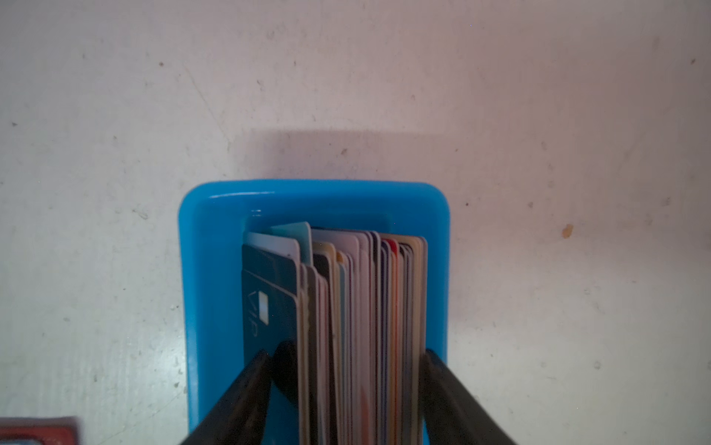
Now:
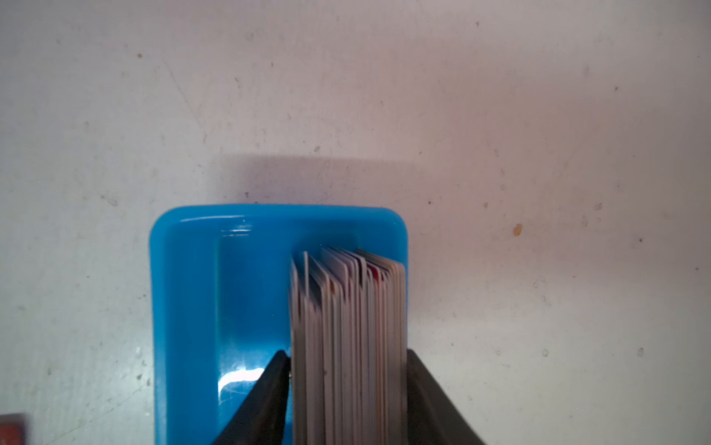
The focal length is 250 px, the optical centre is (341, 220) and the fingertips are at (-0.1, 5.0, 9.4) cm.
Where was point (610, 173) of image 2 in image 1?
[682, 163]
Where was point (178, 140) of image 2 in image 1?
[203, 150]
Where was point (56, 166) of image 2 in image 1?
[89, 181]
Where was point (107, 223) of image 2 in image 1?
[139, 236]
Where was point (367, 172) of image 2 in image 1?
[398, 173]
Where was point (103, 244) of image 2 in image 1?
[136, 257]
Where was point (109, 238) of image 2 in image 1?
[141, 251]
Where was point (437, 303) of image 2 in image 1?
[475, 312]
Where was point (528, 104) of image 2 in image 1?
[583, 86]
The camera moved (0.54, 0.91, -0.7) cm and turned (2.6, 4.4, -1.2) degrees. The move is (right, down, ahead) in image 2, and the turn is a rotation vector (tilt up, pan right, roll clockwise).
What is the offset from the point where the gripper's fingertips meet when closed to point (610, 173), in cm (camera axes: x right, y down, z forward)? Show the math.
Match in image 1: (682, 163)
Lens distortion: small
With the camera's turn undone = (682, 163) rotated by (-2.6, -4.4, 1.2) degrees = (631, 186)
Disparity in x = 631 - 610 = 21 px
Pixels from centre = 631 - 341 = 290 px
Depth = (focal length * move right - pixels from centre * move ahead) / disparity = (250 * 0.54 - 290 * (-0.7)) / 21 = (135 - (-203)) / 21 = 338 / 21 = 16.1 cm
Right of the camera ~ 17.5 cm
Down from the camera ~ -2.9 cm
From the fingertips = (right, down, depth) - fingertips = (17.5, -2.9, 16.1) - (-0.1, 5.0, 9.4) = (17.6, -7.9, 6.7) cm
Is that point where the fingertips would close? no
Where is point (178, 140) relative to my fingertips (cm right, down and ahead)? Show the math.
Match in image 1: (203, 150)
Lens distortion: small, but non-square pixels can throw off triangulation
Estimated depth ~ 12.5 cm
Right of the camera ~ -8.1 cm
Down from the camera ~ -3.8 cm
From the fingertips = (right, down, depth) - fingertips = (-8.1, -3.8, 12.5) - (-0.1, 5.0, 9.4) = (-8.0, -8.8, 3.1) cm
Is that point where the fingertips would close? no
